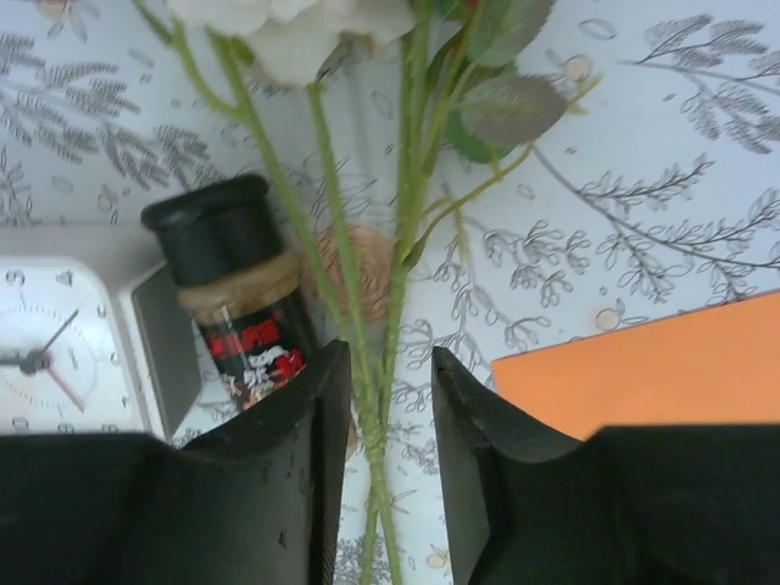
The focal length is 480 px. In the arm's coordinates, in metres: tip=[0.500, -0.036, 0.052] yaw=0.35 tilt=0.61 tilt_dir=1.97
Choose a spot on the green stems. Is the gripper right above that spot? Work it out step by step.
Green stems: at (366, 378)
Spot straight below the gripper: (393, 319)
Error right in the picture ≈ -0.009 m
Error up in the picture ≈ -0.020 m
Picture right, in the arm's axes = (cos(yaw), sin(yaw)) = (cos(0.35), sin(0.35)) = (0.939, 0.343)
Picture up, in the arm's axes = (-sin(yaw), cos(yaw)) = (-0.343, 0.939)
Move = error right × picture right + error up × picture up = -0.009 × (0.939, 0.343) + (-0.020) × (-0.343, 0.939) = (-0.002, -0.022) m
New position = tip + move = (0.500, -0.036) + (-0.002, -0.022) = (0.498, -0.058) m
Distance to move = √((-0.002)² + (-0.022)²) = 0.022 m
Lined up (within 0.02 m)? 0.022 ≥ 0.02, so no
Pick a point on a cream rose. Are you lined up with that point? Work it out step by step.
Cream rose: at (280, 24)
Spot straight below the gripper: (393, 319)
Error right in the picture ≈ -0.028 m
Error up in the picture ≈ 0.092 m
Picture right, in the arm's axes = (cos(yaw), sin(yaw)) = (cos(0.35), sin(0.35)) = (0.939, 0.343)
Picture up, in the arm's axes = (-sin(yaw), cos(yaw)) = (-0.343, 0.939)
Move = error right × picture right + error up × picture up = -0.028 × (0.939, 0.343) + 0.092 × (-0.343, 0.939) = (-0.058, 0.077) m
New position = tip + move = (0.500, -0.036) + (-0.058, 0.077) = (0.442, 0.041) m
Distance to move = √((-0.058)² + 0.077²) = 0.096 m
Lined up (within 0.02 m)? 0.096 ≥ 0.02, so no
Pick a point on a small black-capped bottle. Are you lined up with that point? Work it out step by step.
Small black-capped bottle: at (226, 287)
Spot straight below the gripper: (393, 319)
Error right in the picture ≈ -0.050 m
Error up in the picture ≈ 0.021 m
Picture right, in the arm's axes = (cos(yaw), sin(yaw)) = (cos(0.35), sin(0.35)) = (0.939, 0.343)
Picture up, in the arm's axes = (-sin(yaw), cos(yaw)) = (-0.343, 0.939)
Move = error right × picture right + error up × picture up = -0.050 × (0.939, 0.343) + 0.021 × (-0.343, 0.939) = (-0.054, 0.003) m
New position = tip + move = (0.500, -0.036) + (-0.054, 0.003) = (0.446, -0.033) m
Distance to move = √((-0.054)² + 0.003²) = 0.054 m
Lined up (within 0.02 m)? 0.054 ≥ 0.02, so no
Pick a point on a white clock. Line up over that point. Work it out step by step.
White clock: at (49, 354)
Spot straight below the gripper: (393, 319)
Error right in the picture ≈ -0.119 m
Error up in the picture ≈ -0.005 m
Picture right, in the arm's axes = (cos(yaw), sin(yaw)) = (cos(0.35), sin(0.35)) = (0.939, 0.343)
Picture up, in the arm's axes = (-sin(yaw), cos(yaw)) = (-0.343, 0.939)
Move = error right × picture right + error up × picture up = -0.119 × (0.939, 0.343) + (-0.005) × (-0.343, 0.939) = (-0.110, -0.046) m
New position = tip + move = (0.500, -0.036) + (-0.110, -0.046) = (0.390, -0.082) m
Distance to move = √((-0.110)² + (-0.046)²) = 0.119 m
Lined up before the move (within 0.02 m)? 0.119 ≥ 0.02, so no
